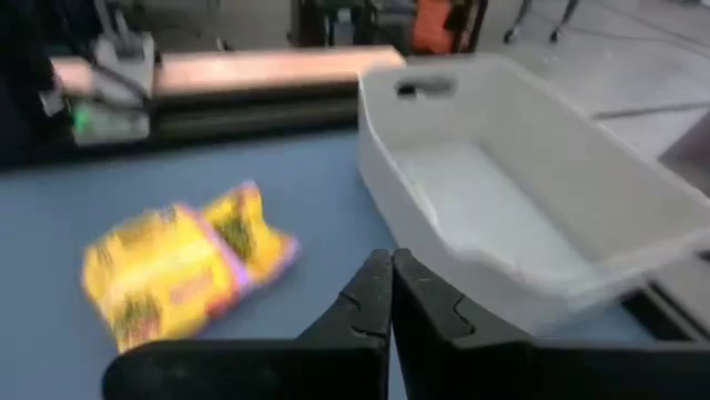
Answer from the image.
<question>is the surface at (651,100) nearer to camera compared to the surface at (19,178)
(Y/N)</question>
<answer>N</answer>
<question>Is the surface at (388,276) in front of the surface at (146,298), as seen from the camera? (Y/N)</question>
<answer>Y</answer>
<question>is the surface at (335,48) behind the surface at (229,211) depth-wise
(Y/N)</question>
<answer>Y</answer>
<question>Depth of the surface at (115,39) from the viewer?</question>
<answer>35.7 cm</answer>
